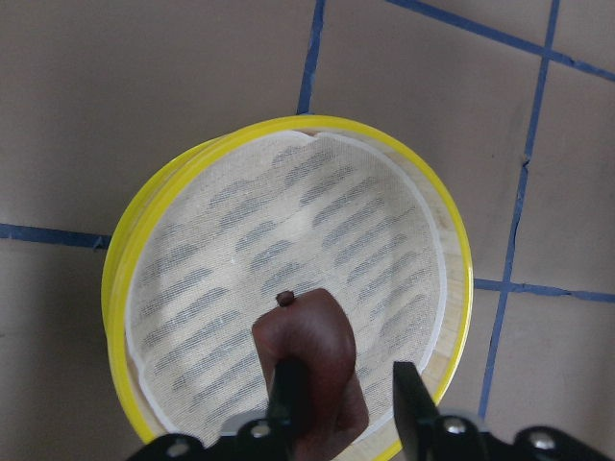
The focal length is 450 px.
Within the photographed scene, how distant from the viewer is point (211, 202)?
0.840ft

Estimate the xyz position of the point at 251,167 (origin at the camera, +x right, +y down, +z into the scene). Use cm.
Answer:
(-3.4, -3.8, 26.2)

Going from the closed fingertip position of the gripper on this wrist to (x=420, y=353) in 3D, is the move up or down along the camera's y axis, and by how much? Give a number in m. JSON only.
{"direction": "down", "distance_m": 0.029}

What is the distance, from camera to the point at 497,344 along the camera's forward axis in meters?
0.46

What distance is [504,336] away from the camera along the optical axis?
0.46m

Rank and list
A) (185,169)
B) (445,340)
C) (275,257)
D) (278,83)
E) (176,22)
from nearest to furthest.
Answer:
1. (185,169)
2. (275,257)
3. (445,340)
4. (176,22)
5. (278,83)

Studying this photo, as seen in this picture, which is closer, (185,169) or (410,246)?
(185,169)

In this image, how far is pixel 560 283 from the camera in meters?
0.48

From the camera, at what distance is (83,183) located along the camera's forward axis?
0.32 meters

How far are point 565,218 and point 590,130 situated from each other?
0.10m

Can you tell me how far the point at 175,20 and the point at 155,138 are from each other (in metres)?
0.09

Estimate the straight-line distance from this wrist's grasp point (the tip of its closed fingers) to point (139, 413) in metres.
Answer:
0.12

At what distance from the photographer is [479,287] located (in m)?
0.45

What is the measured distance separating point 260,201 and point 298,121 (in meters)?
0.06

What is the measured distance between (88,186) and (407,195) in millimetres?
226

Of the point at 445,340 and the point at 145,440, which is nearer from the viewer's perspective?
the point at 145,440

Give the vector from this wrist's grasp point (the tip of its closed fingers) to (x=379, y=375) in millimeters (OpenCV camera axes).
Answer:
(36, 43, 154)

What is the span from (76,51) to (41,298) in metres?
0.18

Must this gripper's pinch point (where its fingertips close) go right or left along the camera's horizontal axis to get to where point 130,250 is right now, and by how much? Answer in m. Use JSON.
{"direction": "left", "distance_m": 0.098}

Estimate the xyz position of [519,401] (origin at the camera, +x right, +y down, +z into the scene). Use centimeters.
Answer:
(22.5, 18.2, 47.7)

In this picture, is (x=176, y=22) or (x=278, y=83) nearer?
(x=176, y=22)

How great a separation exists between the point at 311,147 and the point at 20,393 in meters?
0.27

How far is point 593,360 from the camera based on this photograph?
511 mm

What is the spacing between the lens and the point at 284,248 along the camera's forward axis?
0.920 ft

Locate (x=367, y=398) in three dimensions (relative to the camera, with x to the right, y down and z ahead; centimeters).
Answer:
(4.0, 11.6, 31.1)

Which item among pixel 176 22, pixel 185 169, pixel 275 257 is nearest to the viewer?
pixel 185 169

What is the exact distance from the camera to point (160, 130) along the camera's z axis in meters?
0.33
